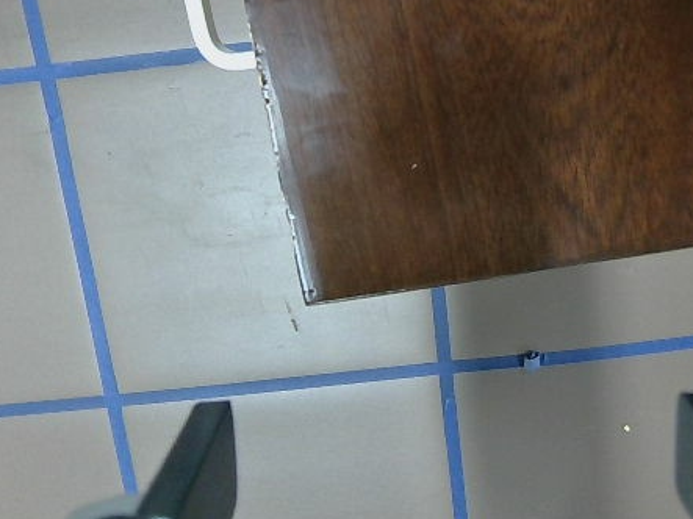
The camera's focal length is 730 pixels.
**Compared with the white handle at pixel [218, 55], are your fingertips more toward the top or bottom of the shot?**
bottom

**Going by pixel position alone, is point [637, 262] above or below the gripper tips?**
above

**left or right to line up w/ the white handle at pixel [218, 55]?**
left

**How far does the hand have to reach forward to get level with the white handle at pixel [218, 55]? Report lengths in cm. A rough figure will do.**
approx. 16 cm

